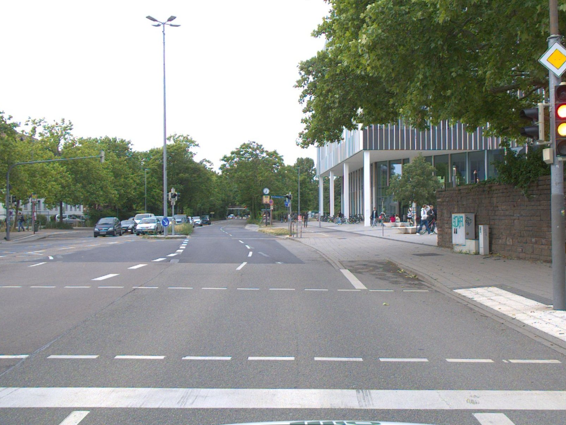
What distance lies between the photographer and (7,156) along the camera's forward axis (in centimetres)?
4494

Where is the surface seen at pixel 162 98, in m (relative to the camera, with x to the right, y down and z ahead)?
(-8.27, -7.51, 39.79)

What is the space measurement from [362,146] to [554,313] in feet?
182

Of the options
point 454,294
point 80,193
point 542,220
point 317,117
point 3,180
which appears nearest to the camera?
point 454,294

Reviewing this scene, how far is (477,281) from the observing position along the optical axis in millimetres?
12732

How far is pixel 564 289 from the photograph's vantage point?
10667mm

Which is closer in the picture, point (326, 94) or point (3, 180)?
point (326, 94)

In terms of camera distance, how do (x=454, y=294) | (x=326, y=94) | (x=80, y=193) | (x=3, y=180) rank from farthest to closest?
1. (x=80, y=193)
2. (x=3, y=180)
3. (x=326, y=94)
4. (x=454, y=294)

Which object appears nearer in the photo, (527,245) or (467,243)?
(527,245)

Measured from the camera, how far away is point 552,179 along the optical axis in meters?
15.4

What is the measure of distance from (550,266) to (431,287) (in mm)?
4174

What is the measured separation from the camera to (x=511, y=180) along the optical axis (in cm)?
1709

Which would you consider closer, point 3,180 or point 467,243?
point 467,243

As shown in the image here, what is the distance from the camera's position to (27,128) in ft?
188

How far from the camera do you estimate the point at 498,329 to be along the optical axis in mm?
7709

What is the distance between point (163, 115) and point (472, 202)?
25262 millimetres

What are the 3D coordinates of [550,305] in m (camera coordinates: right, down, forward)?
(4.44, 1.47, 9.32)

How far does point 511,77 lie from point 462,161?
69.3 m

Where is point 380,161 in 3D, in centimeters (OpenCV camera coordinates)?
(1336, -658, 7746)

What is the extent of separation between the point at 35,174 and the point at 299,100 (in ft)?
146

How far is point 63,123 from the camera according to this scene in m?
70.9

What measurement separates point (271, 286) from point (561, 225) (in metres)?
8.22

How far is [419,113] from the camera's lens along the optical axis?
14.9 metres
